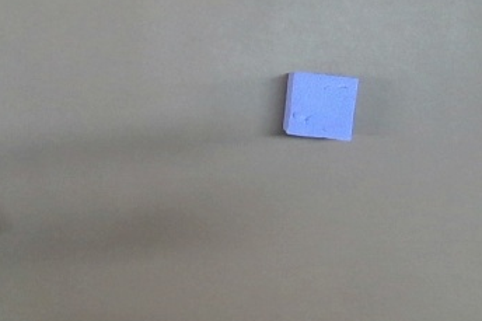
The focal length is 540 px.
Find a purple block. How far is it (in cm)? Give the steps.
Position in the image: (320, 111)
Opposite edges: (287, 102), (354, 109)
Apparent span = √((354 - 287)² + (109 - 102)²) = 67 px
Real span ≈ 6.3 cm
Depth = focal length · real span / apparent span = 540 · 6.3 / 67 = 50.8 cm
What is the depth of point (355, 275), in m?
0.583
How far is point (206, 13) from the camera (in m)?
0.557
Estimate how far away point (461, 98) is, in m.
0.559
